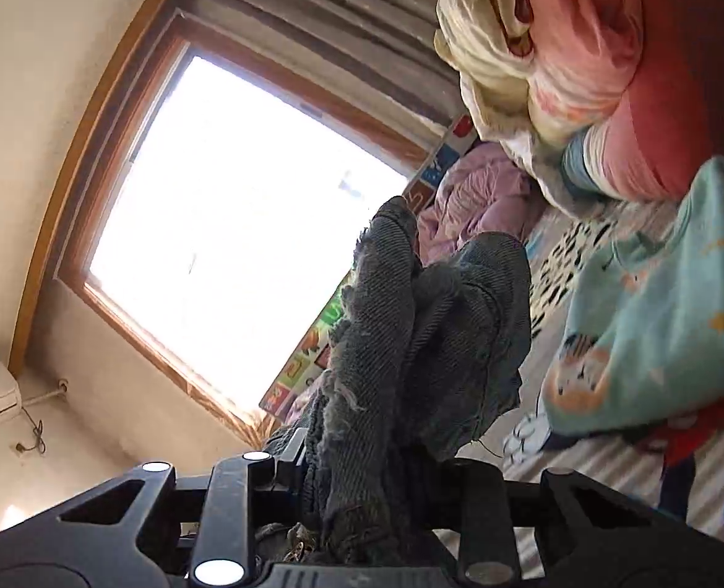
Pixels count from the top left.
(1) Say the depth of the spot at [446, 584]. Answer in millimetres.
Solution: The camera is 54 millimetres from the spot at [446, 584].
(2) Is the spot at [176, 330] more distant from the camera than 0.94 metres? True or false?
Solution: true
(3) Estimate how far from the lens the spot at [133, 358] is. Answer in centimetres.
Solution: 223 centimetres from the camera.
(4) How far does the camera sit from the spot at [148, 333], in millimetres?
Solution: The camera is 2217 millimetres from the spot at [148, 333].
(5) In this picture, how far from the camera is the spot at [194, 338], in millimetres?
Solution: Looks like 2167 millimetres.
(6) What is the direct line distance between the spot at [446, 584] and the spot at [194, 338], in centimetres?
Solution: I'd say 228 centimetres.
